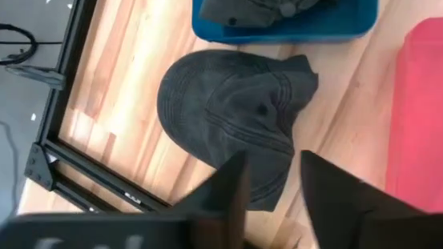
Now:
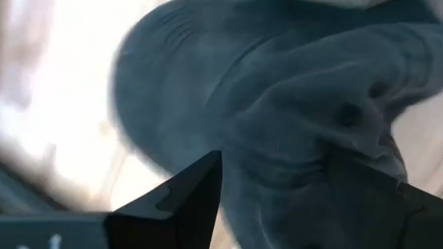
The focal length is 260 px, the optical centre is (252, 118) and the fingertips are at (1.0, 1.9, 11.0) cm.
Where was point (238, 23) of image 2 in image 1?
[220, 65]
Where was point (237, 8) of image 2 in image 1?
[219, 58]
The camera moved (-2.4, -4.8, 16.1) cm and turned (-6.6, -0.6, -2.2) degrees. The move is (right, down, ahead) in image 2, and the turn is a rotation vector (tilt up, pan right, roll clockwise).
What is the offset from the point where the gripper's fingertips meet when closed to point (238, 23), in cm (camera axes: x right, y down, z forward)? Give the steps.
Same point in image 1: (220, 65)
Lens distortion: small, but the point shifts too little to triangulate reliably
Depth ≈ 14.9 cm
Right of the camera = (x − centre x) × depth ÷ focal length = (238 − 252) × 14.9 ÷ 260 = -0.8 cm
Down from the camera = (y − centre y) × depth ÷ focal length = (23 − 118) × 14.9 ÷ 260 = -5.4 cm
From the fingertips = (right, down, depth) − fingertips = (-0.8, -5.4, 14.9) − (1.0, 1.9, 11.0) = (-1.8, -7.3, 3.9) cm
Between the fingers? no
